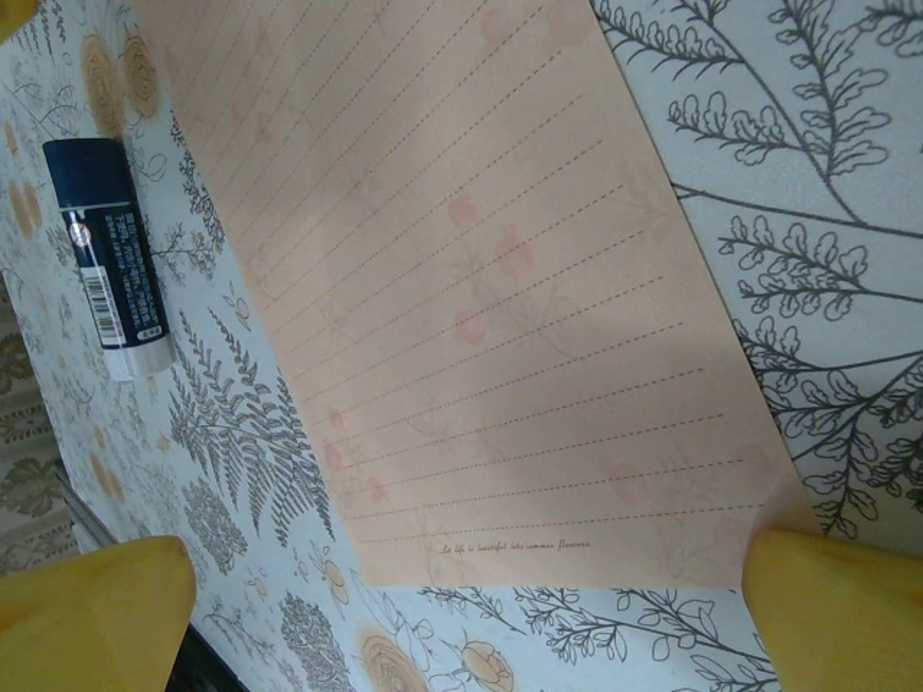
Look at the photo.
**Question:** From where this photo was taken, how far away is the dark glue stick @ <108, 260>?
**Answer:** approximately 22.2cm

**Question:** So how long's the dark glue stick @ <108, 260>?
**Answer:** approximately 9.5cm

